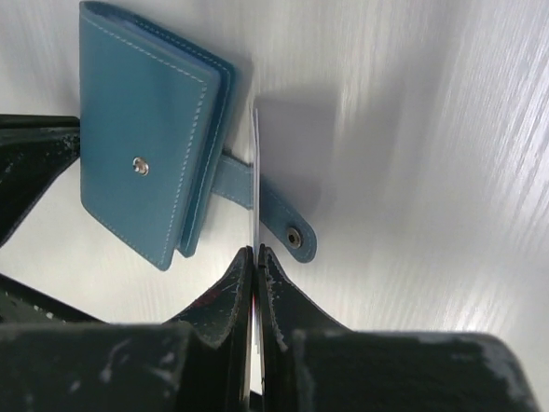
Operator: From the camera, how far is the spot at pixel (385, 8)?
(A) 1.4 centimetres (B) 5.8 centimetres (C) 2.9 centimetres (D) 11.5 centimetres
Robot: (D)
Operator: From the camera, how far is the spot at pixel (200, 34)?
(A) 14.5 centimetres (B) 6.6 centimetres
Robot: (A)
Operator: From the camera, how far is the spot at pixel (144, 276)?
(A) 45.5 centimetres (B) 24.0 centimetres
Robot: (B)
Operator: From the camera, how far is the spot at pixel (199, 84)?
(A) 23.3 centimetres (B) 13.2 centimetres
Robot: (B)
Operator: From the camera, how far is the spot at pixel (488, 236)?
(A) 3.4 centimetres (B) 13.4 centimetres (C) 26.5 centimetres (D) 6.8 centimetres
Robot: (B)
Operator: From the camera, how far is the spot at pixel (349, 8)?
(A) 5.9 centimetres (B) 11.9 centimetres
Robot: (B)
Operator: Camera distance of the spot at pixel (38, 205)?
(A) 25.7 centimetres (B) 16.5 centimetres (C) 40.1 centimetres
Robot: (A)
Operator: how far apart the spot at pixel (199, 84) and the spot at pixel (349, 8)
(A) 12.3 centimetres (B) 26.5 centimetres (C) 5.7 centimetres (D) 2.6 centimetres
Robot: (C)
